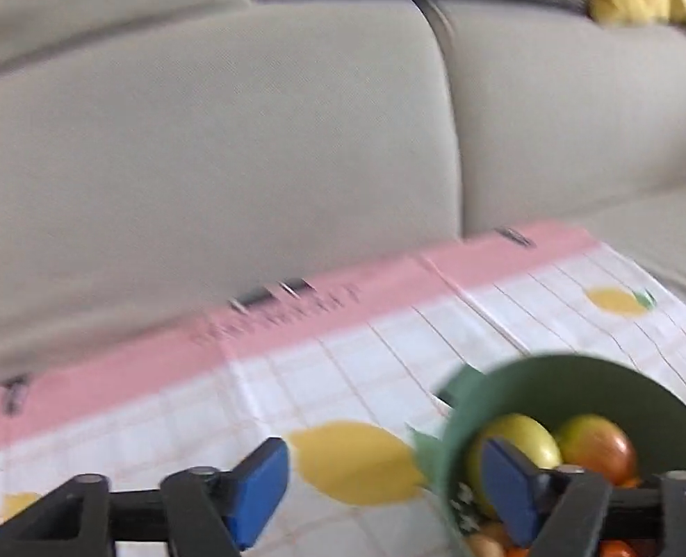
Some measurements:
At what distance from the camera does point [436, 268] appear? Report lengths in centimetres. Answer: 56.3 cm
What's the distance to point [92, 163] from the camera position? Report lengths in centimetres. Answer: 45.6 cm
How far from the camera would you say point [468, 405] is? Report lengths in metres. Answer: 0.312 m
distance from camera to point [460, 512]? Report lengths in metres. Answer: 0.320 m
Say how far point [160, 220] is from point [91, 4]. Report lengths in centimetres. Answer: 24.8 cm
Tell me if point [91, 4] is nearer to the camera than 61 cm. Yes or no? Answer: yes
